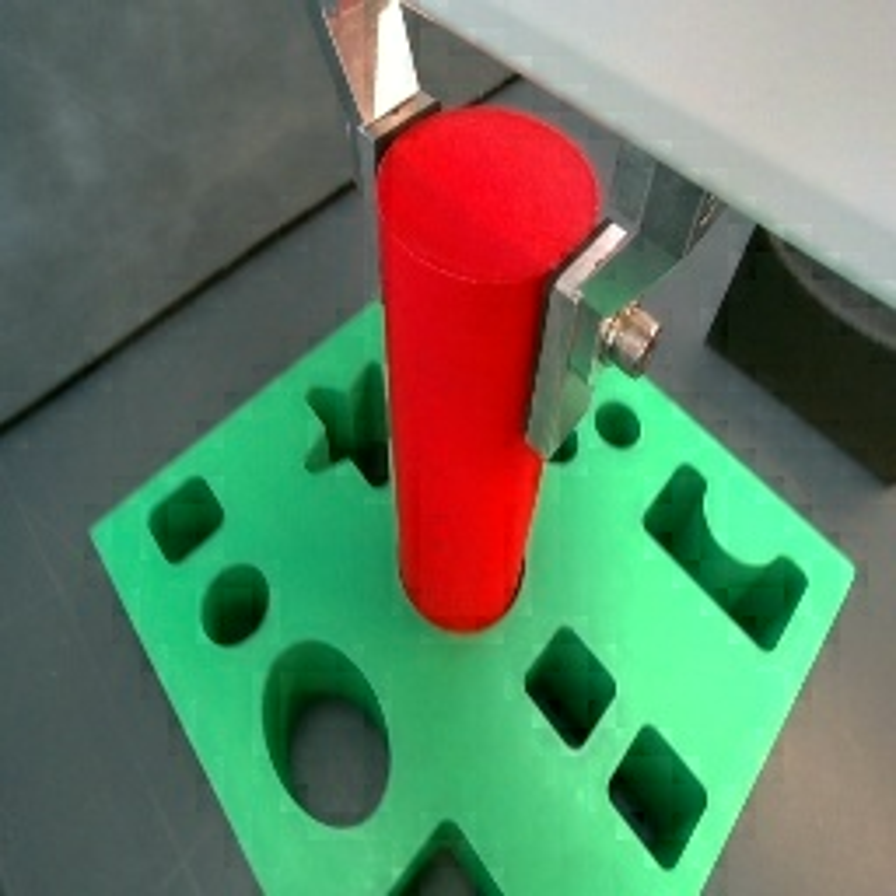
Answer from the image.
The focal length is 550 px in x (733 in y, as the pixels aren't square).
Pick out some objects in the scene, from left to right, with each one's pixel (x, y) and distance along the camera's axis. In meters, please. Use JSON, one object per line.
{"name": "green board with holes", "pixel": [610, 733], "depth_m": 0.200}
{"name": "black block", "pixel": [810, 337], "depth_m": 0.310}

